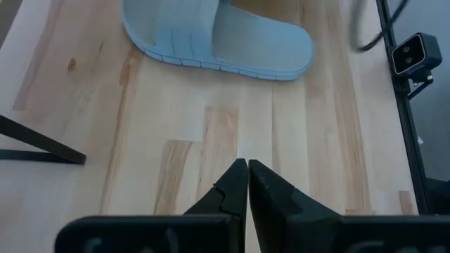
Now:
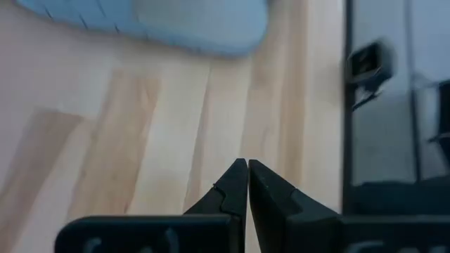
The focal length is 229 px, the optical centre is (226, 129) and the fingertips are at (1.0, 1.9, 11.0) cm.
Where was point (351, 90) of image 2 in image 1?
[399, 83]
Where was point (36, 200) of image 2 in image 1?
[176, 200]
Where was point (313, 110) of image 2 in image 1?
[366, 107]
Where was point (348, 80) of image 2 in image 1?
[394, 73]
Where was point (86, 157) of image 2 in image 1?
[200, 168]
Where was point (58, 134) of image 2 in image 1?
[180, 155]
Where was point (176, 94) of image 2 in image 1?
[250, 115]
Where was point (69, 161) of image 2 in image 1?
[190, 172]
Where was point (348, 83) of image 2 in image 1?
[395, 77]
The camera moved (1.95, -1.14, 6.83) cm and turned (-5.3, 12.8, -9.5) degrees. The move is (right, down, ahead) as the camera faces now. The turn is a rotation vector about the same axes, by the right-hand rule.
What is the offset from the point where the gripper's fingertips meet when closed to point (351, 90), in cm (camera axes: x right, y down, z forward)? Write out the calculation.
Same point in image 1: (399, 83)
Lens distortion: small, but the point shifts too little to triangulate reliably
Depth ≈ 30.7 cm
Right of the camera ≈ 16.9 cm
Down from the camera ≈ -5.3 cm
From the fingertips = (right, down, depth) - fingertips = (16.9, -5.3, 30.7) - (1.0, 1.9, 11.0) = (15.9, -7.2, 19.7) cm
Is that point where the fingertips would close? no
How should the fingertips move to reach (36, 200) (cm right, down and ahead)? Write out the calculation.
Same point in image 1: (176, 200)
Lens distortion: small
Corrected for the turn = (176, 200) rotated by (5.3, -12.8, 9.5) degrees = (110, 168)
Parallax in x = 110 - 36 = 74 px
Pixels from centre = 110 - 226 = -116 px
Depth = (focal length × move right - pixels from centre × move ahead) / parallax = (229 × 1.95 - (-116) × 6.83) / 74 = (446.55 - (-792.28)) / 74 = 1238.83 / 74 = 16.7 cm
Right of the camera ≈ -14.1 cm
Down from the camera ≈ 5.3 cm
From the fingertips = (right, down, depth) - fingertips = (-14.1, 5.3, 16.7) - (1.0, 1.9, 11.0) = (-15.1, 3.4, 5.7) cm
Is that point where the fingertips would close? no
